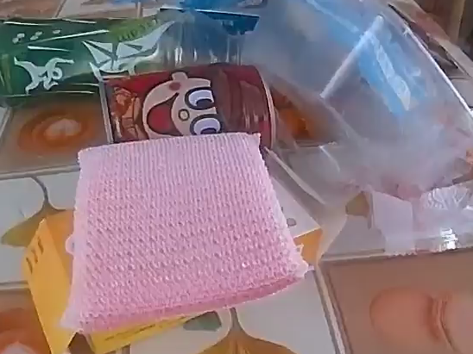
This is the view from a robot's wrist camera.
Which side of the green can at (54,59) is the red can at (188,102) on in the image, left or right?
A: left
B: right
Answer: B
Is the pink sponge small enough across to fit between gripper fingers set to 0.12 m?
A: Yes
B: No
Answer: A
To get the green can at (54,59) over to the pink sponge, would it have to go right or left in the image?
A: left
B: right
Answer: B
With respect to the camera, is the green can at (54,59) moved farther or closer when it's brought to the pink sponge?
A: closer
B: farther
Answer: A
